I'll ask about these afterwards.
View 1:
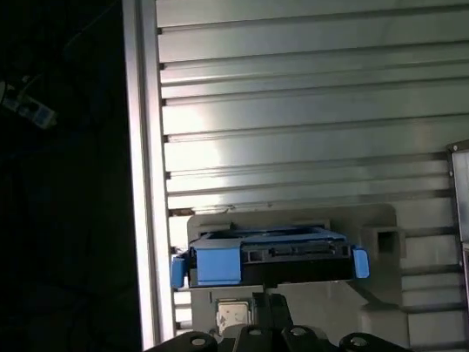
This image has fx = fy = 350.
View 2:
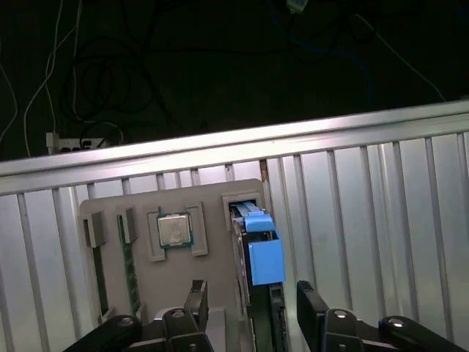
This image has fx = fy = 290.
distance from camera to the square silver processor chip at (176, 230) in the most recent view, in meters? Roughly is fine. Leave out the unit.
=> 0.31
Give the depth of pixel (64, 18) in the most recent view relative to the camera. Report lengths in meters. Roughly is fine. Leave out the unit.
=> 1.13
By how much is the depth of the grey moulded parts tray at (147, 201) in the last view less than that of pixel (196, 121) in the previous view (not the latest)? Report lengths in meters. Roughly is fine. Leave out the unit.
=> 0.05
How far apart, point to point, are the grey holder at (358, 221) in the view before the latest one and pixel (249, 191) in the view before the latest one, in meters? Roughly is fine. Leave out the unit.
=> 0.12
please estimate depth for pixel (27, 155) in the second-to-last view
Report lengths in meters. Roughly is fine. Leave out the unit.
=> 1.22
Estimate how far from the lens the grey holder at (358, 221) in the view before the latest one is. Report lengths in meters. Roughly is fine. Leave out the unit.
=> 0.35
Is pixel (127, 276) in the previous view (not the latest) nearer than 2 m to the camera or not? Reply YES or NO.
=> YES
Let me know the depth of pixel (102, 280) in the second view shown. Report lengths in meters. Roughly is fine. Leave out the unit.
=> 0.32
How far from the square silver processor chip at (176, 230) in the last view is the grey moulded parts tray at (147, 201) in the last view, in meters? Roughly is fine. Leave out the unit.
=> 0.05
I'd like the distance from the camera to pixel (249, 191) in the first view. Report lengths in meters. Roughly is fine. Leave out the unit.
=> 0.37
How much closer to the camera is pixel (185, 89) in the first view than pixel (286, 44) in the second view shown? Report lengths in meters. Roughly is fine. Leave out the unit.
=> 0.77
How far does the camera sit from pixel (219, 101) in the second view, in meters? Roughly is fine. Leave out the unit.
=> 1.15
